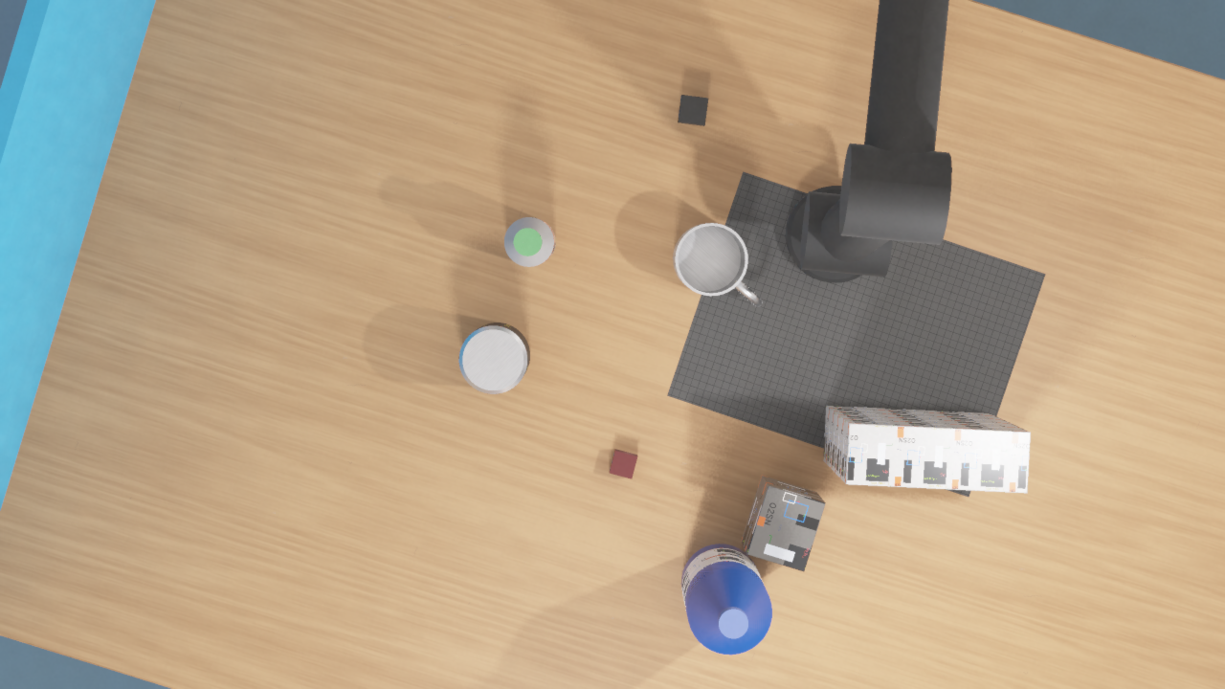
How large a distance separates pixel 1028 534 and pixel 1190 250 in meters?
0.366

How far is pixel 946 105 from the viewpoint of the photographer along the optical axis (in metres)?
2.902

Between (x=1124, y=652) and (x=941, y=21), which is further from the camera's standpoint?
(x=1124, y=652)

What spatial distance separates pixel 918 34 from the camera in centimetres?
232.9

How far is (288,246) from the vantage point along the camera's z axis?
290.8cm

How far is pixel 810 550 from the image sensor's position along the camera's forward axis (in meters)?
2.800

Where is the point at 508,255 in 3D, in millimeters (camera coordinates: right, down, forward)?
(-112, -95, 2805)

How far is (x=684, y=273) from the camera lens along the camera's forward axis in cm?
290.5

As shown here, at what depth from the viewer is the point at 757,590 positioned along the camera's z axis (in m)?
2.678

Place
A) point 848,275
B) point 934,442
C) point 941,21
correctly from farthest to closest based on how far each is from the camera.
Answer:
1. point 848,275
2. point 934,442
3. point 941,21

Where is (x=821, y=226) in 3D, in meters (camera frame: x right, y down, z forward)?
(0.217, -0.123, 2.698)

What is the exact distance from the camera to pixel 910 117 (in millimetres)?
2304

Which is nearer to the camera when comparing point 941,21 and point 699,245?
point 941,21

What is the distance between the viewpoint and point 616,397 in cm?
291.5

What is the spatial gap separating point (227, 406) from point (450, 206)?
33.6 cm

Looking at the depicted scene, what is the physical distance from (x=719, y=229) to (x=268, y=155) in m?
0.509

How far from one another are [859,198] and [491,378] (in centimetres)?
65.3
